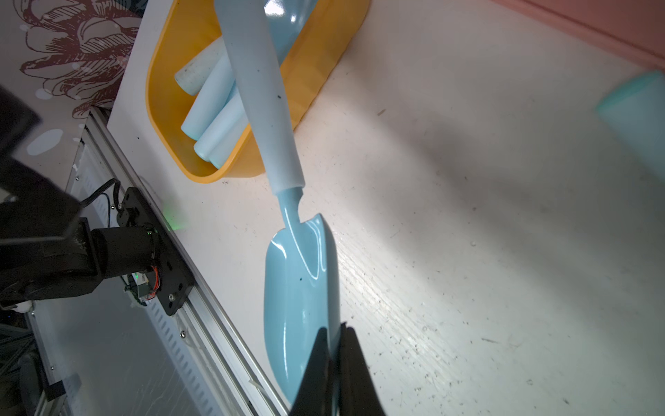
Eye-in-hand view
> I'd like to know the distance between the surface at (x=99, y=203) and the surface at (x=410, y=37).
About 0.565 meters apart.
> camera to the surface at (x=420, y=347) distance pls
Estimated at 0.194 meters.
> At what distance from the camera does the surface at (x=339, y=14) appear?
0.175 meters or so.
> Determine whether the surface at (x=314, y=117) is positioned farther from the camera than the surface at (x=506, y=35). (Y/N)
Y
> Report the depth value at the surface at (x=376, y=364).
Around 0.210 meters.
> Say the depth of the surface at (x=99, y=203).
Maybe 0.430 meters.
> Where along the depth axis is the surface at (x=410, y=37), counting from the camera?
0.195 meters from the camera.
> I'd like to know the distance between the surface at (x=339, y=14) and the surface at (x=376, y=364).
roughly 0.272 meters
